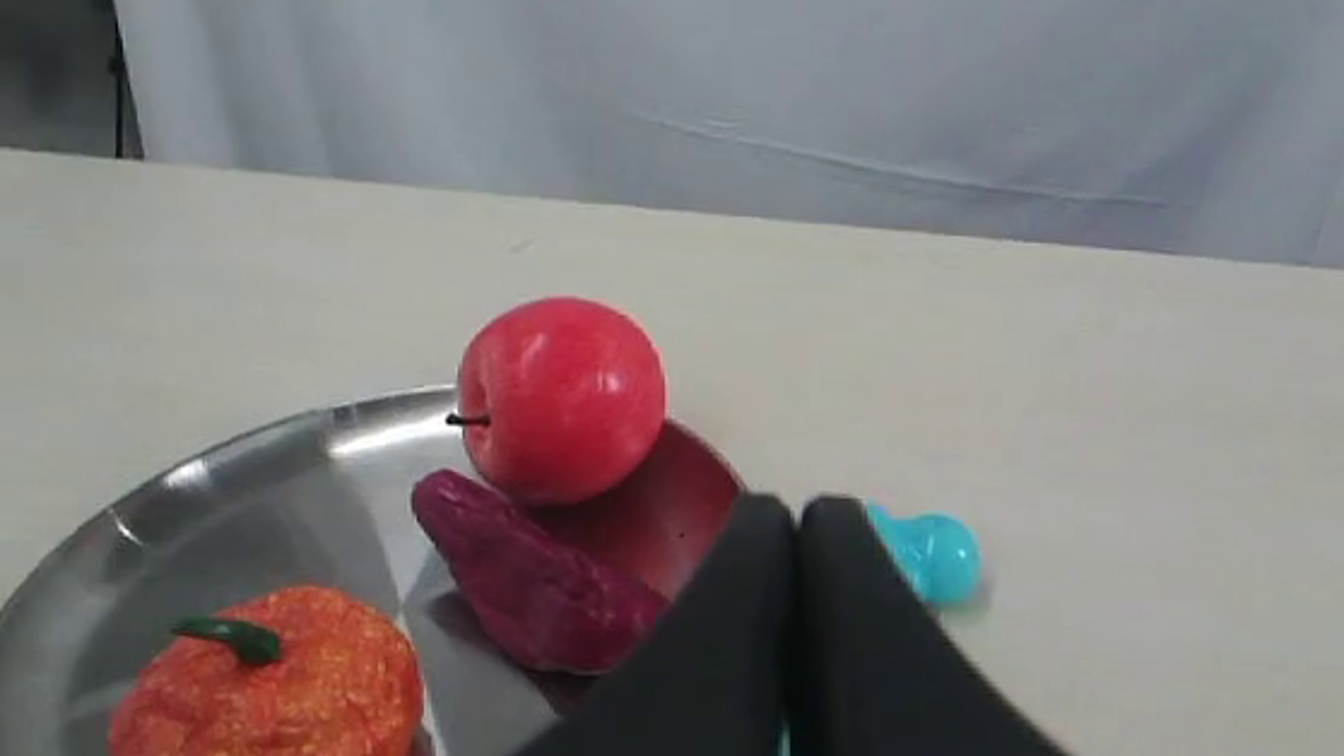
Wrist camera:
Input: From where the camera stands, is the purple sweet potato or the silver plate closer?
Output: The purple sweet potato.
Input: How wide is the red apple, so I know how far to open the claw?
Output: 7.9cm.
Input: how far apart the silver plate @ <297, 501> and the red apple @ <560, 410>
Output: 12.3cm.
